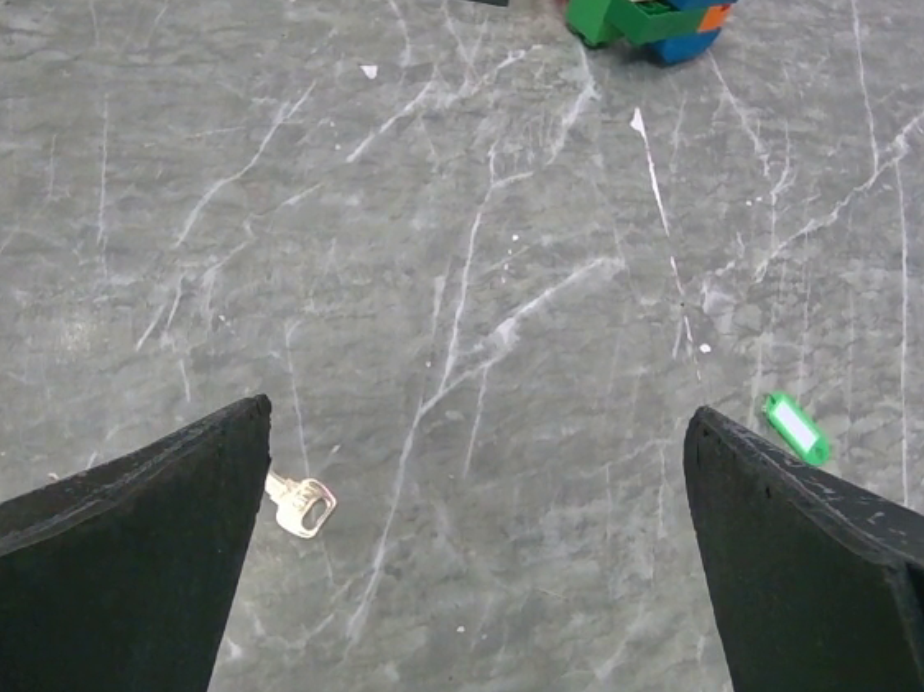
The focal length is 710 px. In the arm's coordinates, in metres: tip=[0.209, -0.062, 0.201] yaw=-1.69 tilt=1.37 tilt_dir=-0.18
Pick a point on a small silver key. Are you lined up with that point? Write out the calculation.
Small silver key: at (301, 503)
Where the gripper would land if it went straight down: (357, 559)
Offset right in the picture: about -0.027 m
Offset up in the picture: about 0.023 m
Picture right, in the arm's axes = (cos(yaw), sin(yaw)) = (cos(-1.69), sin(-1.69)) = (-0.119, -0.993)
Picture up, in the arm's axes = (-sin(yaw), cos(yaw)) = (0.993, -0.119)
Move = offset right * picture right + offset up * picture up = -0.027 * (-0.119, -0.993) + 0.023 * (0.993, -0.119) = (0.026, 0.024) m
Goal = tip + move = (0.209, -0.062) + (0.026, 0.024) = (0.235, -0.038) m
Length of the move = sqrt(0.026^2 + 0.024^2) = 0.035 m
Lined up (within 0.02 m)? 0.035 >= 0.02, so no
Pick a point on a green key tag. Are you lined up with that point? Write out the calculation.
Green key tag: at (793, 429)
Where the gripper would land if it went straight down: (357, 559)
Offset right in the picture: about 0.237 m
Offset up in the picture: about 0.086 m
Picture right, in the arm's axes = (cos(yaw), sin(yaw)) = (cos(-1.69), sin(-1.69)) = (-0.119, -0.993)
Picture up, in the arm's axes = (-sin(yaw), cos(yaw)) = (0.993, -0.119)
Move = offset right * picture right + offset up * picture up = 0.237 * (-0.119, -0.993) + 0.086 * (0.993, -0.119) = (0.057, -0.246) m
Goal = tip + move = (0.209, -0.062) + (0.057, -0.246) = (0.266, -0.308) m
Length of the move = sqrt(0.057^2 + (-0.246)^2) = 0.253 m
Lined up (within 0.02 m)? 0.253 >= 0.02, so no
